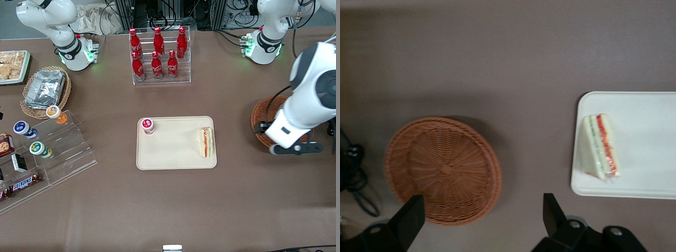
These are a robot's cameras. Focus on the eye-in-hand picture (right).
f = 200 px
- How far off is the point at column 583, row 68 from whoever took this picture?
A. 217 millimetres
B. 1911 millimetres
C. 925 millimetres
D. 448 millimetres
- D. 448 millimetres
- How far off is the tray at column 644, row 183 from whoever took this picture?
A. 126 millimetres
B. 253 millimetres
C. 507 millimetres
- C. 507 millimetres
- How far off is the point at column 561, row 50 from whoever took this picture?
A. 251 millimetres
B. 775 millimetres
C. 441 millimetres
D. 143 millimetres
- C. 441 millimetres
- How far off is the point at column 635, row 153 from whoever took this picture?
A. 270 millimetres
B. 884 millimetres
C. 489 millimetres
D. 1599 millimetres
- C. 489 millimetres
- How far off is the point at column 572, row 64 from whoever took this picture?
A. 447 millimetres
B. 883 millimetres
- A. 447 millimetres
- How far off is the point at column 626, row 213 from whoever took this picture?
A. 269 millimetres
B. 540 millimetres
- B. 540 millimetres
